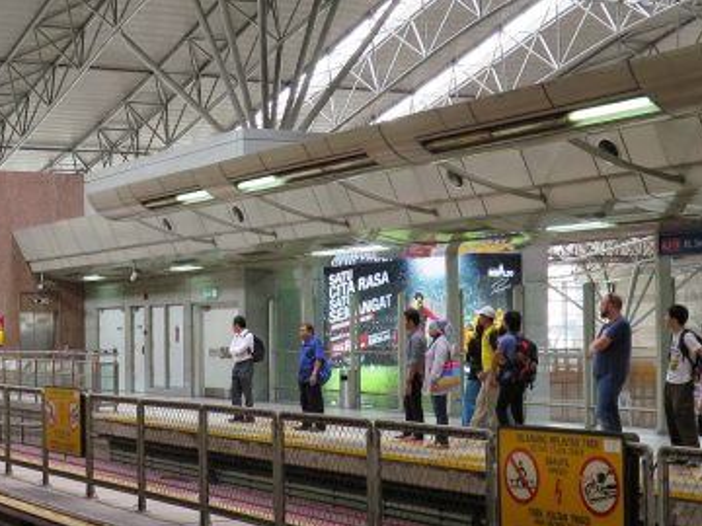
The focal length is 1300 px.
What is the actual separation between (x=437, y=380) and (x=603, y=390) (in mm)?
3346

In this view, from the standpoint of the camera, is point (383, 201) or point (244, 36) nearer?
point (383, 201)

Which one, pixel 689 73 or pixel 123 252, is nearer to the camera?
pixel 689 73

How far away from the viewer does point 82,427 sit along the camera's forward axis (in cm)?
1188

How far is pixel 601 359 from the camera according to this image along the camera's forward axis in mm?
11462

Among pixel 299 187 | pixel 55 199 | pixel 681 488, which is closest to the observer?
pixel 681 488

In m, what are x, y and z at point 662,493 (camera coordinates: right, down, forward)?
(1.45, 1.09, 6.28)

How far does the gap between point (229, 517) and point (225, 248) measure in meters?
11.8

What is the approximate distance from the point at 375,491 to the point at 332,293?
13.2m

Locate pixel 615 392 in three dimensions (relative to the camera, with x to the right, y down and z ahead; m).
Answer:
(2.24, 1.12, 11.42)

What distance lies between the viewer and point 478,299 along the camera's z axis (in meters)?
18.2

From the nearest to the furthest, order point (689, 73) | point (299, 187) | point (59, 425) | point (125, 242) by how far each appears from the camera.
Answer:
point (689, 73) < point (59, 425) < point (299, 187) < point (125, 242)

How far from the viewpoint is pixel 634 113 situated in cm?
1053

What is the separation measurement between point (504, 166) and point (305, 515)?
656 cm

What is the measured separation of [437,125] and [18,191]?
18292mm

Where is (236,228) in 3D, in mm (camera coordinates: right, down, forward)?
(-1782, -530, 20246)

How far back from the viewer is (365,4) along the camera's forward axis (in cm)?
3202

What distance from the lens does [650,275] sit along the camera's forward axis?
18.4 metres

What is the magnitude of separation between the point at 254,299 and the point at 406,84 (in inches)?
682

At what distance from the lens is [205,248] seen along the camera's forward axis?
21752 mm

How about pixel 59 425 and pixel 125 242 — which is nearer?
pixel 59 425

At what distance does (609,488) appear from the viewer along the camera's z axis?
6.45 metres

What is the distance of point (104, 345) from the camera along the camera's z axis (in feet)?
93.1
